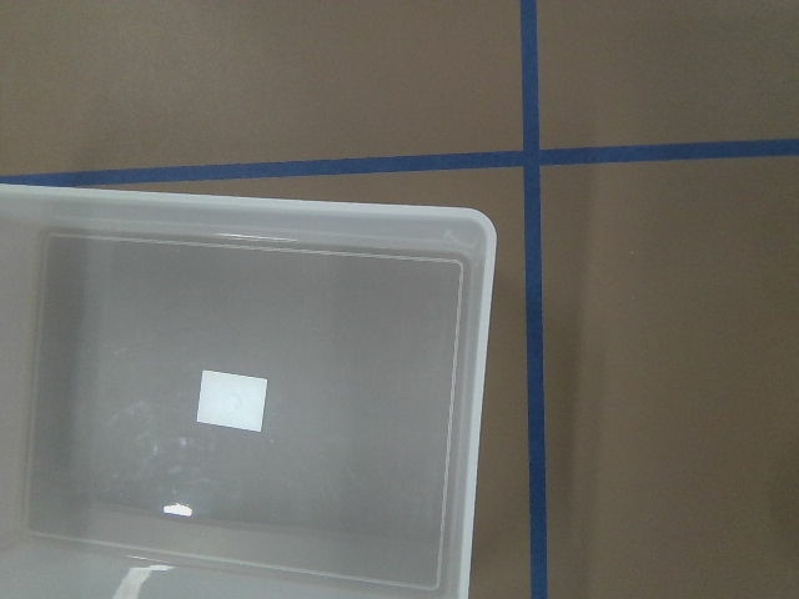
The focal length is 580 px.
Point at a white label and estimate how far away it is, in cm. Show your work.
Location: (231, 398)
Endpoints: (200, 396), (263, 405)
Size in pixels = sqrt((263 - 200)^2 + (405 - 396)^2) = 64 px
Real size ≈ 4.4 cm
Distance from the camera = focal length * real size / size in pixels = 580 * 4.4 / 64 = 39.9 cm
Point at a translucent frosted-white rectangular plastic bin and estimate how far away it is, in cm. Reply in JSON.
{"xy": [242, 377], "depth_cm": 38.6}
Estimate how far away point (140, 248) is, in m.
0.396
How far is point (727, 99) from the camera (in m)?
0.351
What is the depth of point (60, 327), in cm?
40.3
